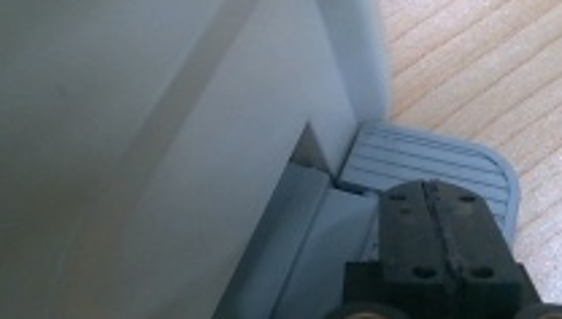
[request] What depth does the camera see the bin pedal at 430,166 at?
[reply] Around 12.1 cm.
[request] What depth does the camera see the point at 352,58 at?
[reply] Around 11.5 cm.
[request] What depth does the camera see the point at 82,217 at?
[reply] Around 6.3 cm.
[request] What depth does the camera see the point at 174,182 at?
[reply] Around 7.7 cm.
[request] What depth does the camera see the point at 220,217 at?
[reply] Around 9.1 cm.
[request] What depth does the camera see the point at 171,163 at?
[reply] Around 7.6 cm.
